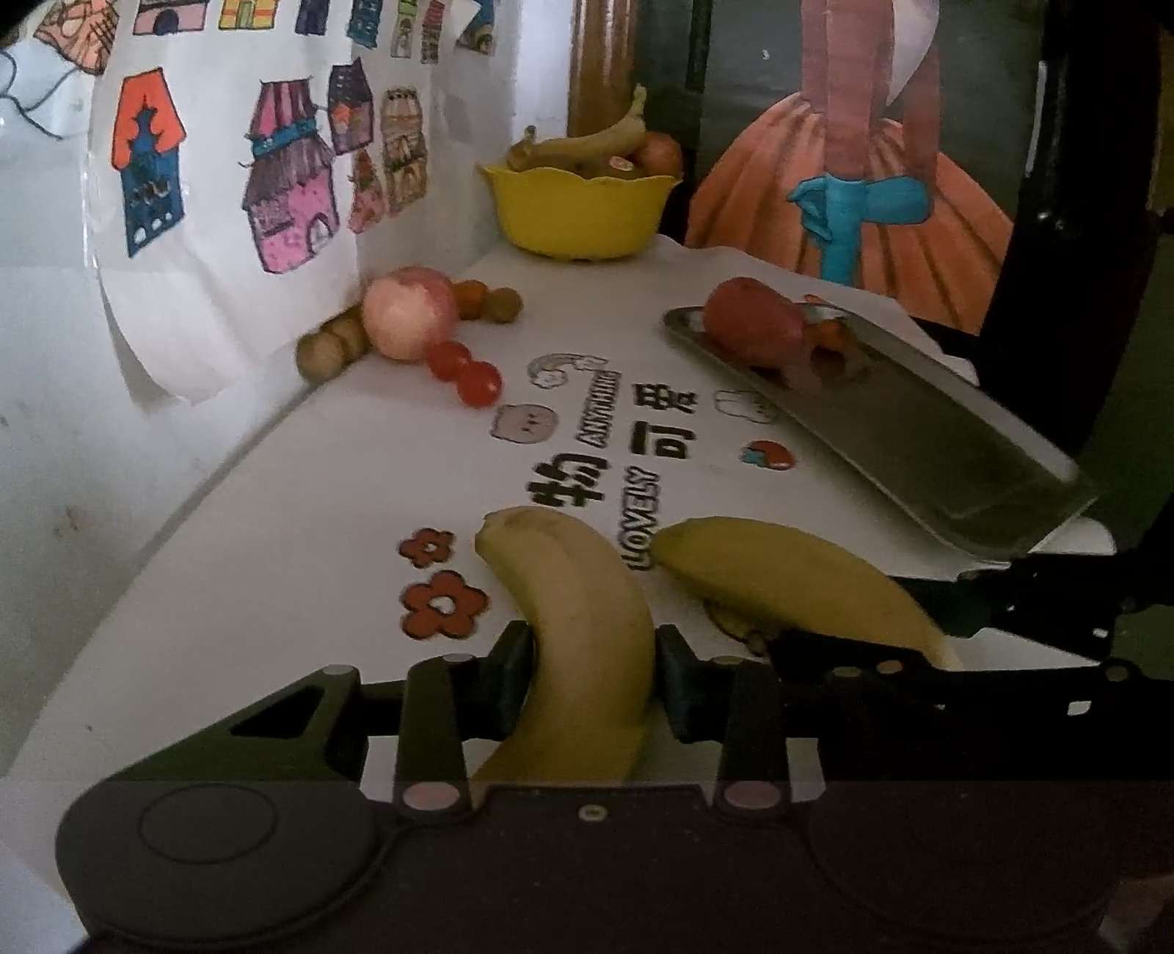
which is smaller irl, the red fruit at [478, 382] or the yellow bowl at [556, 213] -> red fruit
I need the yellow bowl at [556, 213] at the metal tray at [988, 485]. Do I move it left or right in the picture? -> right
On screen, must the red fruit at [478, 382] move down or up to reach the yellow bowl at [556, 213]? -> up
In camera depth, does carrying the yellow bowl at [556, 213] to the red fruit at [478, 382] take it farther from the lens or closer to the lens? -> closer
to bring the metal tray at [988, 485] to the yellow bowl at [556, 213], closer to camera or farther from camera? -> farther
